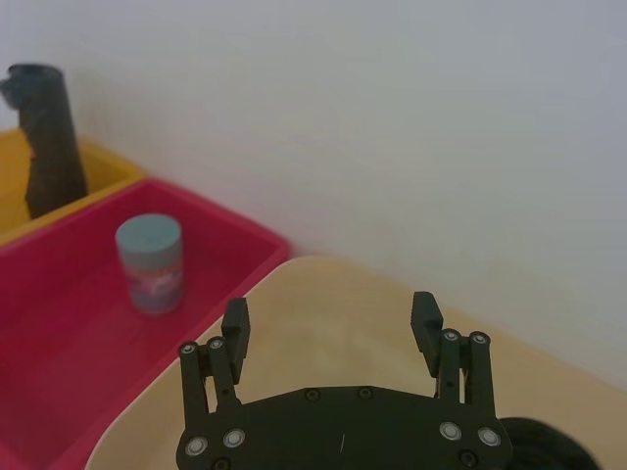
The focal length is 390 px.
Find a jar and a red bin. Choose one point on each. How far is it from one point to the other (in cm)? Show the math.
Jar: at (150, 262), depth ≈ 29.9 cm
Red bin: at (59, 353), depth ≈ 29.9 cm
Offset across the image ≈ 10.2 cm
Depth offset = 29.9 − 29.9 = 0.0 cm
Total distance = √(offset across the image² + depth offset²) = √(10.2² + 0.0²) = 10.2 cm
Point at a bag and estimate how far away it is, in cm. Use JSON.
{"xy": [44, 137], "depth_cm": 34.3}
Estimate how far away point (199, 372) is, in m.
0.141
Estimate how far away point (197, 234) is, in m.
0.386
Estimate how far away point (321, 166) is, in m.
0.309
